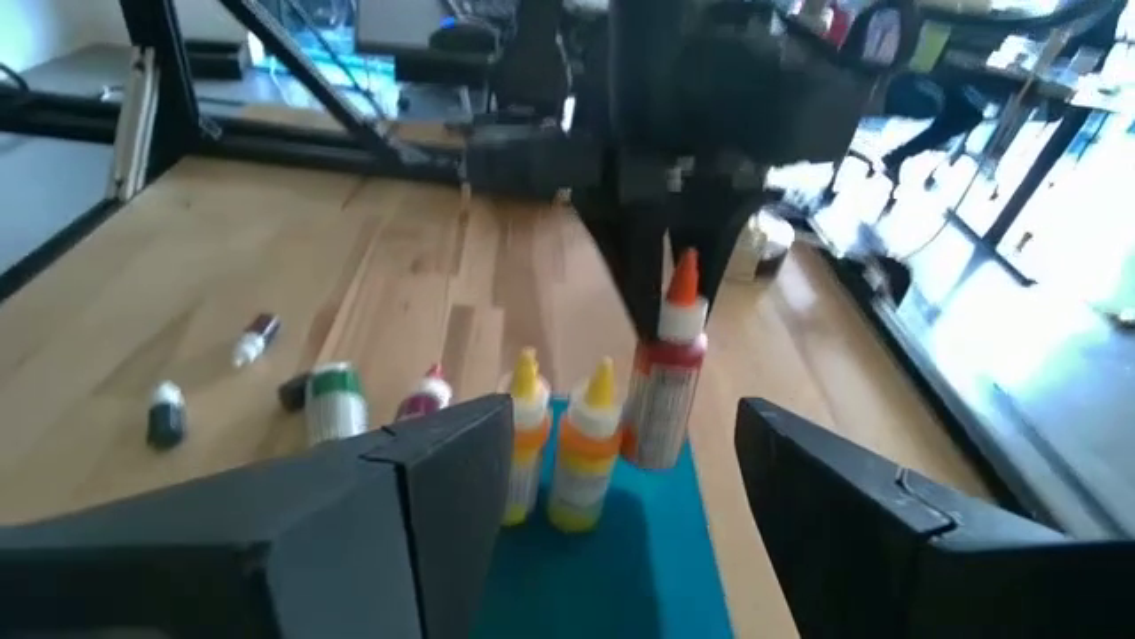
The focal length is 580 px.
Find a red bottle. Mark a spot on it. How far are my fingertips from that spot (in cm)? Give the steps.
Where the fingertips would meet: pixel (635, 417), depth ≈ 10.9 cm
Red bottle: pixel (667, 361), depth ≈ 27.4 cm
Ahead = object depth - fingertip depth = 27.4 - 10.9 = 16.5 cm
Right of the fingertips ≈ 3.2 cm
Down from the fingertips ≈ 0.1 cm
Straight-line distance = √(ahead² + right² + down²) = √(16.5² + 3.2² + 0.1²) = 16.8 cm
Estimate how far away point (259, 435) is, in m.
0.353
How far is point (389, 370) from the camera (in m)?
0.415
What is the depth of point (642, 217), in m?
0.239
